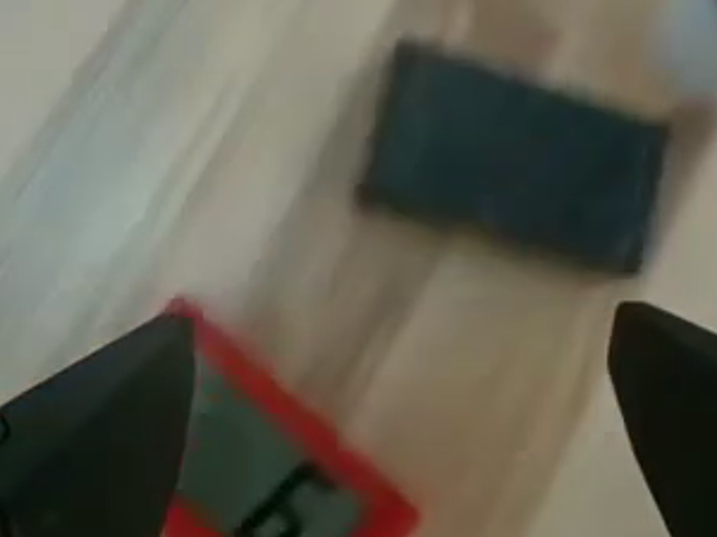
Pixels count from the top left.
Along whichever side is longest, how long is the black block near (515,182)?
Roughly 0.061 m.
How much jaw opening does the black block near (515,182) require?
Roughly 0.035 m.
I'd like to know the distance between the small red-framed clock near (280,497) and the black block near (515,182).
Roughly 0.079 m.
What's the depth to the small red-framed clock near (280,497)?
Roughly 0.155 m.
